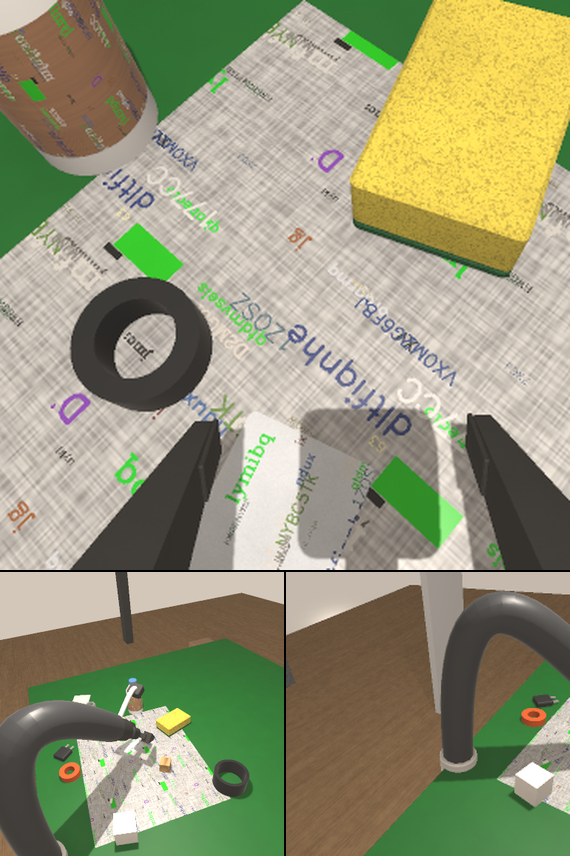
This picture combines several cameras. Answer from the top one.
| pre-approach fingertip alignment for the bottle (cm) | left 11, up 10 |
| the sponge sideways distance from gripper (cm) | right 5 |
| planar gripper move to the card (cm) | left 2, down 5 |
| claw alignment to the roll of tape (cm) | left 9, up 0 |
